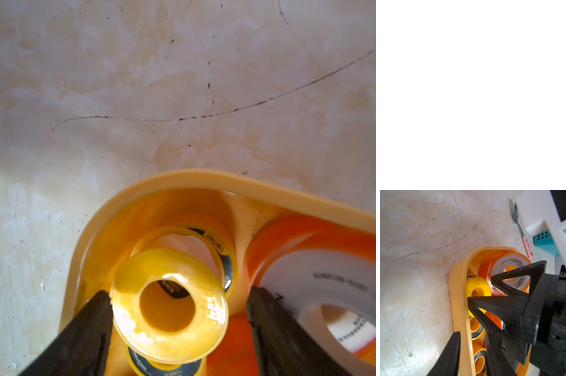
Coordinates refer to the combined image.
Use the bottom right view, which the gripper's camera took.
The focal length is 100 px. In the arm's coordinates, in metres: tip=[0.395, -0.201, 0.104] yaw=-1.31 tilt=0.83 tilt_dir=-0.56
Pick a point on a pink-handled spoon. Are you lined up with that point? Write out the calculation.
Pink-handled spoon: pixel (527, 244)
Where the gripper would land if it went straight down: (435, 316)
Error right in the picture: about 0.296 m
Error up in the picture: about 0.175 m
Picture right, in the arm's axes = (cos(yaw), sin(yaw)) = (cos(-1.31), sin(-1.31)) = (0.258, -0.966)
Picture up, in the arm's axes = (-sin(yaw), cos(yaw)) = (0.966, 0.258)
Move = error right * picture right + error up * picture up = 0.296 * (0.258, -0.966) + 0.175 * (0.966, 0.258) = (0.245, -0.241) m
New position = tip + move = (0.395, -0.201) + (0.245, -0.241) = (0.640, -0.442) m
Distance to move = sqrt(0.245^2 + (-0.241)^2) = 0.344 m
Lined up (within 0.02 m)? 0.344 >= 0.02, so no
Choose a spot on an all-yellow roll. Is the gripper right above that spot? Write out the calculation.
All-yellow roll: pixel (479, 285)
Where the gripper would land if it went straight down: (435, 316)
Error right in the picture: about 0.050 m
Error up in the picture: about 0.047 m
Picture right, in the arm's axes = (cos(yaw), sin(yaw)) = (cos(-1.31), sin(-1.31)) = (0.258, -0.966)
Picture up, in the arm's axes = (-sin(yaw), cos(yaw)) = (0.966, 0.258)
Move = error right * picture right + error up * picture up = 0.050 * (0.258, -0.966) + 0.047 * (0.966, 0.258) = (0.058, -0.036) m
New position = tip + move = (0.395, -0.201) + (0.058, -0.036) = (0.453, -0.237) m
Distance to move = sqrt(0.058^2 + (-0.036)^2) = 0.068 m
Lined up (within 0.02 m)? 0.068 >= 0.02, so no
